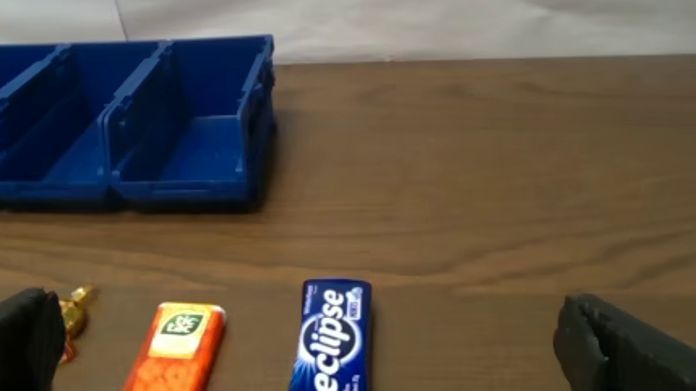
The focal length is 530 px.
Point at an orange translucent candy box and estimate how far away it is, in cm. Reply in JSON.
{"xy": [164, 386], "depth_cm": 25.5}
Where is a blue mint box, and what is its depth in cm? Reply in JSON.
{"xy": [335, 344], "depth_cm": 25.0}
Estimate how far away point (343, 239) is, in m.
0.360
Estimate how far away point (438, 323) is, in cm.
29.6
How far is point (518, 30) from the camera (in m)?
0.576
